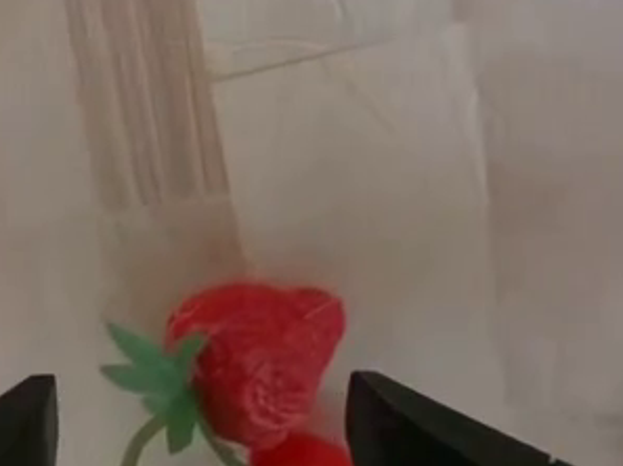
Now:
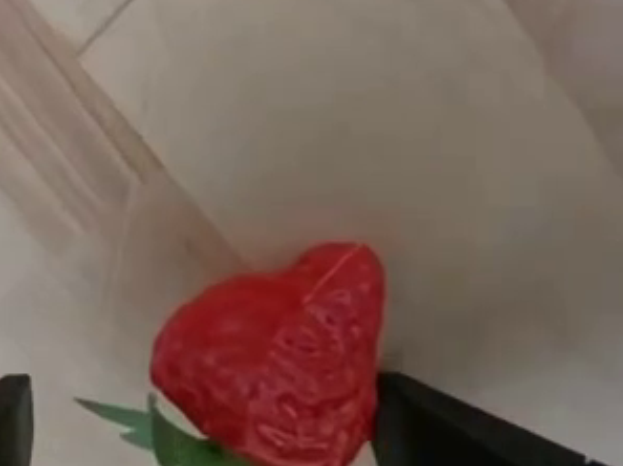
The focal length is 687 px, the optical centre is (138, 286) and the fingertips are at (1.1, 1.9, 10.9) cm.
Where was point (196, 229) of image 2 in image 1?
[226, 241]
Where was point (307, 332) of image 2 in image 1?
[301, 339]
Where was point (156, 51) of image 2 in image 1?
[268, 110]
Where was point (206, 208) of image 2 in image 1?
[242, 230]
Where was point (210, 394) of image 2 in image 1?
[225, 352]
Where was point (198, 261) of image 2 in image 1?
[215, 263]
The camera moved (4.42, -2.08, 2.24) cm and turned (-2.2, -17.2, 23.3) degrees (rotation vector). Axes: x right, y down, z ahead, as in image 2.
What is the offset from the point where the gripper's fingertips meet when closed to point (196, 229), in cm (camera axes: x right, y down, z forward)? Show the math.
Match in image 1: (226, 241)
Lens distortion: small
Without the rotation = (226, 241) rotated by (2.2, 17.2, -23.3) degrees = (412, 132)
Disparity in x = 412 − 196 = 216 px
Pixels from centre = 412 − 138 = 274 px
Depth = (focal length × move right − pixels from centre × move ahead) / disparity = (687 × 4.42 − 274 × 2.24) / 216 = (3036.54 − 613.76) / 216 = 2422.78 / 216 = 11.2 cm
Right of the camera = (x − centre x) × depth / focal length = (196 − 138) × 11.2 / 687 = 0.9 cm
Down from the camera = (y − centre y) × depth / focal length = (229 − 286) × 11.2 / 687 = -0.9 cm
Offset = (right, down, depth) − fingertips = (0.9, -0.9, 11.2) − (1.1, 1.9, 10.9) = (-0.2, -2.8, 0.3) cm
Between the fingers? no
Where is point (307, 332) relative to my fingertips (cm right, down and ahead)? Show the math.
Match in image 1: (301, 339)
Lens distortion: small
Without the rotation = (301, 339) rotated by (2.2, 17.2, -23.3) degrees = (541, 195)
Disparity in x = 541 − 307 = 234 px
Pixels from centre = 541 − 138 = 403 px
Depth = (focal length × move right − pixels from centre × move ahead) / disparity = (687 × 4.42 − 403 × 2.24) / 234 = (3036.54 − 902.72) / 234 = 2133.82 / 234 = 9.1 cm
Right of the camera = (x − centre x) × depth / focal length = (307 − 138) × 9.1 / 687 = 2.2 cm
Down from the camera = (y − centre y) × depth / focal length = (332 − 286) × 9.1 / 687 = 0.6 cm
Offset = (right, down, depth) − fingertips = (2.2, 0.6, 9.1) − (1.1, 1.9, 10.9) = (1.1, -1.3, -1.8) cm
Between the fingers? maybe
